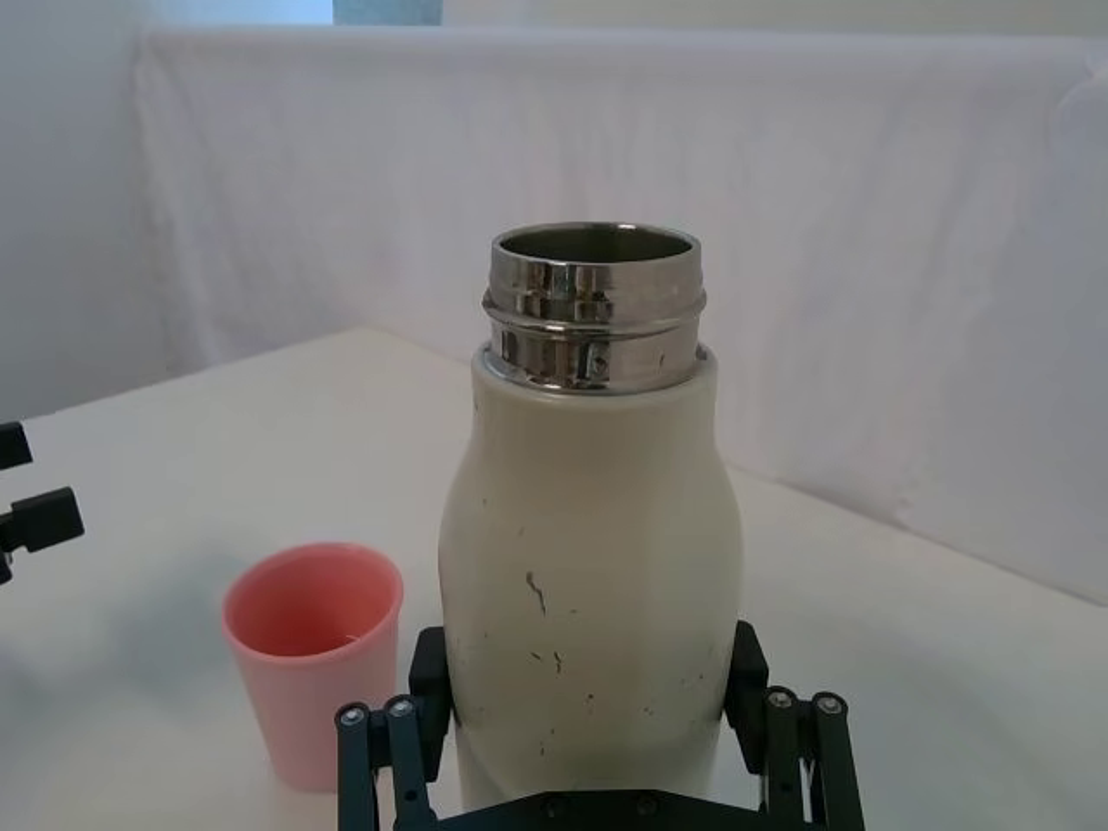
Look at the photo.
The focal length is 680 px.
The span of the pink cup from edge to edge is 5.7 cm.
Physically, the pink cup is about 9.9 cm in length.
In the comparison between the pink cup and the bottle, the closer to the camera is the bottle.
